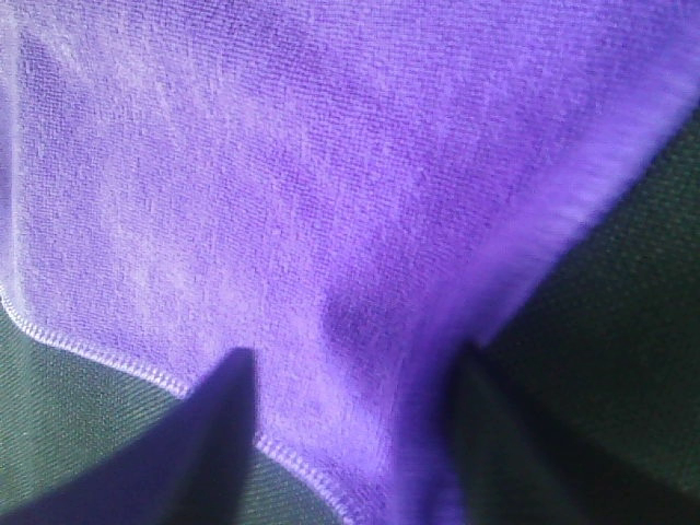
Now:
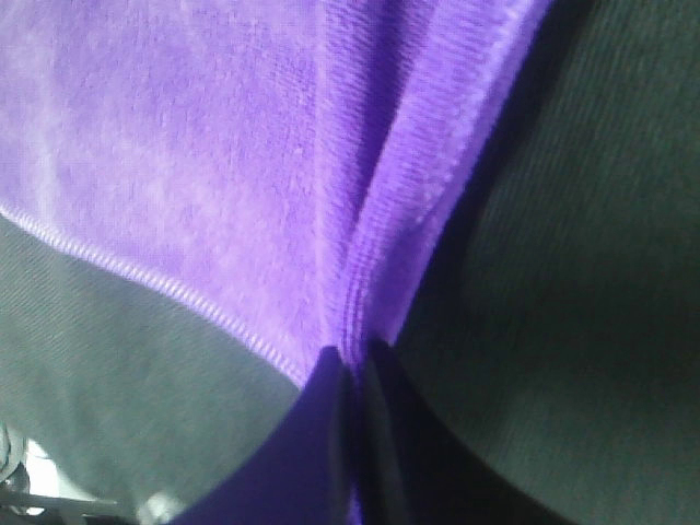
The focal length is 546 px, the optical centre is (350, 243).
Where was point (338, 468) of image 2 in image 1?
on the gripper
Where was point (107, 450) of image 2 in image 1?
out of view
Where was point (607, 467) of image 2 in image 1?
out of view
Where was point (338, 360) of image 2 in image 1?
on the gripper
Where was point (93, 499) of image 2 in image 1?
out of view
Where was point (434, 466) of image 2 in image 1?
on the gripper
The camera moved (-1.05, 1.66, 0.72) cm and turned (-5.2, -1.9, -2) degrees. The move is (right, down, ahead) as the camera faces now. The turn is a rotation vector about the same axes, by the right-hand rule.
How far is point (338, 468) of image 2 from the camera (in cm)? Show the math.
In image 1: it moves with the camera, so can't triangulate
Estimated depth ≈ 7.4 cm
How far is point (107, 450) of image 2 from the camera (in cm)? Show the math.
In image 1: out of view, so can't triangulate
Estimated depth ≈ 22.9 cm
